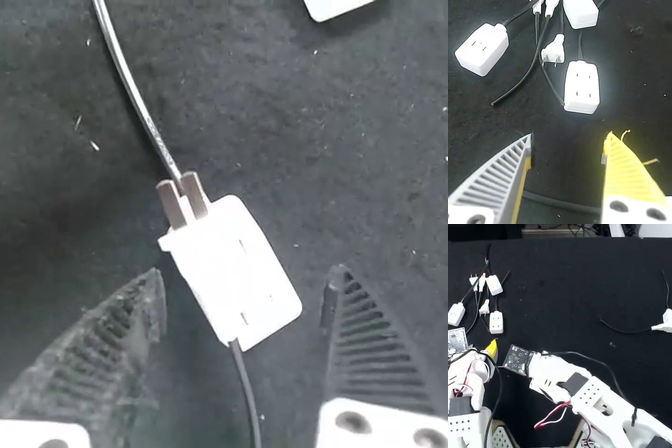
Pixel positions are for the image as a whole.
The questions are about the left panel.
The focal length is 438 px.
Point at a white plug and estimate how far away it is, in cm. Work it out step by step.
Position in the image: (233, 272)
Edge pixels: (184, 195), (271, 333)
Apparent size = √((271 − 184)² + (333 − 195)²) = 163 px
Real size ≈ 5.7 cm
Distance from the camera = focal length × real size / apparent size = 438 × 5.7 / 163 = 15.3 cm
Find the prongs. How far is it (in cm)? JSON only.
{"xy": [196, 196], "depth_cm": 14.5}
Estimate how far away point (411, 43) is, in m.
0.195
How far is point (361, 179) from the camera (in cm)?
18.3
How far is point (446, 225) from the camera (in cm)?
19.2
